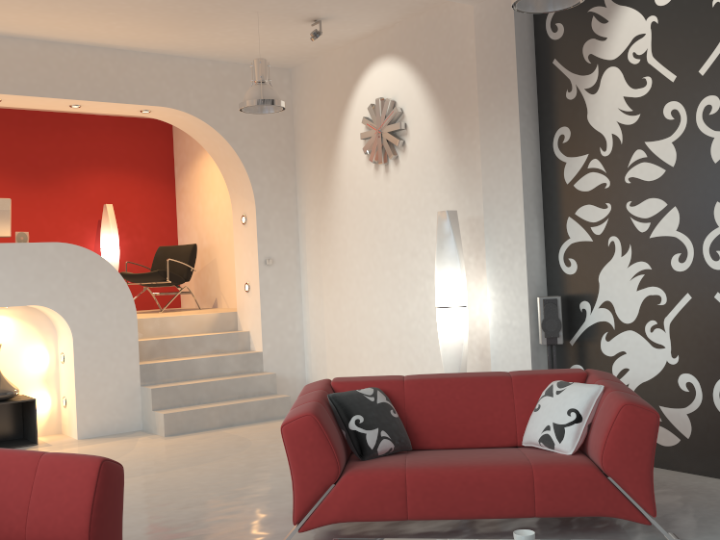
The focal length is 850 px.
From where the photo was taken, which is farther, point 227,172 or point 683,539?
point 227,172

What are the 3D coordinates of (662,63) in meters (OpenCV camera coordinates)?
(1.89, -1.29, 5.39)

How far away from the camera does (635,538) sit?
4137 mm

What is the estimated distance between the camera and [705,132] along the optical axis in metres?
5.17

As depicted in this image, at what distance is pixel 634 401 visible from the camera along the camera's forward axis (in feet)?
13.2

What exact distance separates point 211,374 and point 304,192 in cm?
207

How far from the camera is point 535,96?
20.3ft

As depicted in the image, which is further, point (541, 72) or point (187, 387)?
point (187, 387)

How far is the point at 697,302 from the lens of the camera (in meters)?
5.25

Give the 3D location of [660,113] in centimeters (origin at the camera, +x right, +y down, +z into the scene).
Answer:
(189, -98, 541)

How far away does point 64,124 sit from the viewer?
34.2ft

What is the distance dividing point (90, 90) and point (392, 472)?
507 cm

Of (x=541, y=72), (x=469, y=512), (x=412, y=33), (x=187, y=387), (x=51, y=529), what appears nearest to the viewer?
(x=51, y=529)

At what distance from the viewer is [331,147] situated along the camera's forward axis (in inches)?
328

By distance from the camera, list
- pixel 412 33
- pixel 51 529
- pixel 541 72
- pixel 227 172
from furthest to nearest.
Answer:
pixel 227 172
pixel 412 33
pixel 541 72
pixel 51 529

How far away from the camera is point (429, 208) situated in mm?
7200

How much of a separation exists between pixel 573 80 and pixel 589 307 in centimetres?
157

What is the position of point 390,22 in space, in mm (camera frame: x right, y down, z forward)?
(262, -2147, 7418)

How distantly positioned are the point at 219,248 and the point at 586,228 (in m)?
5.48

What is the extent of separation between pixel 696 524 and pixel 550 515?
2.86ft

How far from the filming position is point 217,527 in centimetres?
461

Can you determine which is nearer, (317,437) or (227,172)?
(317,437)

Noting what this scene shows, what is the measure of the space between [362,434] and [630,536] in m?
1.39
